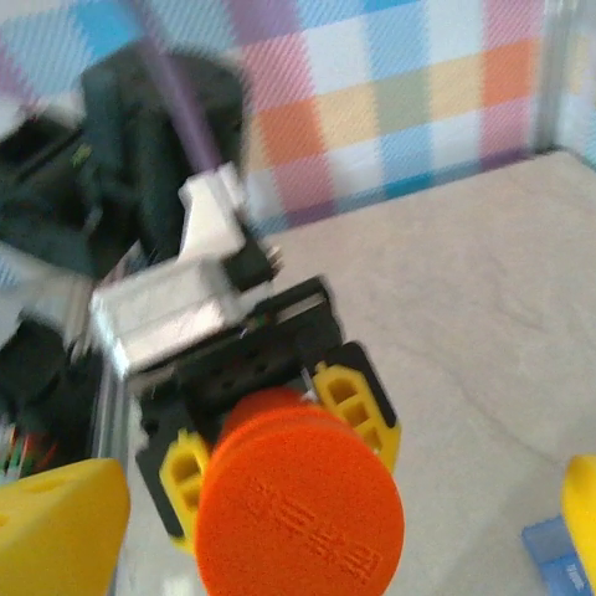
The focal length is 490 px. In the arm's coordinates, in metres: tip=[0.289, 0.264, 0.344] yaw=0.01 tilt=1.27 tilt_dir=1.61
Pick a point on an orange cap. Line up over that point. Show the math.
Orange cap: at (299, 503)
Going straight down, the gripper lands at: (363, 549)
Gap right in the image ≈ -0.015 m
Gap up in the image ≈ 0.008 m
Image right, in the arm's axes = (cos(yaw), sin(yaw)) = (cos(0.01), sin(0.01)) = (1.000, 0.010)
Image up, in the arm's axes = (-sin(yaw), cos(yaw)) = (-0.010, 1.000)
Move = gap right * image right + gap up * image up = -0.015 * (1.000, 0.010) + 0.008 * (-0.010, 1.000) = (-0.015, 0.008) m
Goal = tip + move = (0.289, 0.264) + (-0.015, 0.008) = (0.274, 0.272) m
Distance to move = sqrt((-0.015)^2 + 0.008^2) = 0.017 m
Lined up before the move (within 0.02 m)? 0.017 < 0.02, so yes
